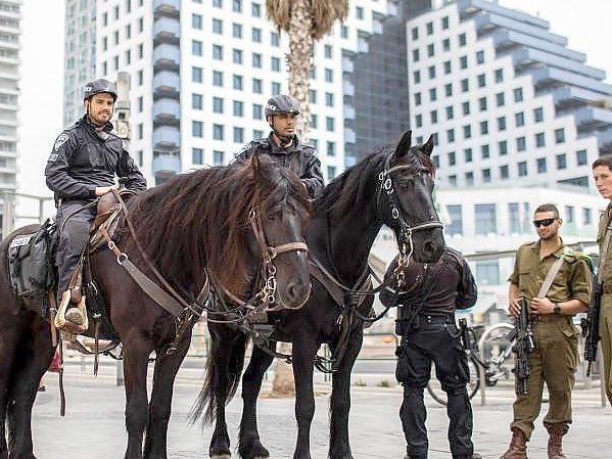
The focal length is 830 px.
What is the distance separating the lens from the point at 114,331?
607 centimetres

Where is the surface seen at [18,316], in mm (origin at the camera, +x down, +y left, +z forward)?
(708, 2341, 6787)

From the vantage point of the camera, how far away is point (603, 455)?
7.43 metres

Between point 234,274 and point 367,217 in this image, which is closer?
point 234,274

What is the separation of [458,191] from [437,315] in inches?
2556

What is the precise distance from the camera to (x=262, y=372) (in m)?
7.68

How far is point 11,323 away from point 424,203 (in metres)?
3.47

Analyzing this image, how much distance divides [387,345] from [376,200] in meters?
28.5

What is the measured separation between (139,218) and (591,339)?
385 cm

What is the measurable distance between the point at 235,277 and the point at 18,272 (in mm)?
1980

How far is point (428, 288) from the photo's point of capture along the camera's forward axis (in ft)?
22.6

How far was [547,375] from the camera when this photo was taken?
7130mm

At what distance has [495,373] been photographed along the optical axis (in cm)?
1369

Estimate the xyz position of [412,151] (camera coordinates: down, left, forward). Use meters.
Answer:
(-0.60, -0.81, 6.40)

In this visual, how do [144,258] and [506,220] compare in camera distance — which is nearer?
[144,258]

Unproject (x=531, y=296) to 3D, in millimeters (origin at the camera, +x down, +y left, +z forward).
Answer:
(585, -1961, 7254)

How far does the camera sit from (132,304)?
5.54 m

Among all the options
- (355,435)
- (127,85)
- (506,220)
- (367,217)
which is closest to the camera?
(367,217)

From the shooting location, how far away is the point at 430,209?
19.9 feet

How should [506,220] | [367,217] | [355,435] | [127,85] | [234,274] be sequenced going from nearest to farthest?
[234,274] < [367,217] < [355,435] < [127,85] < [506,220]

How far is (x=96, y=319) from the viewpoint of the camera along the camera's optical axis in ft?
19.8

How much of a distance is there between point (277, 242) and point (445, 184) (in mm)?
72796
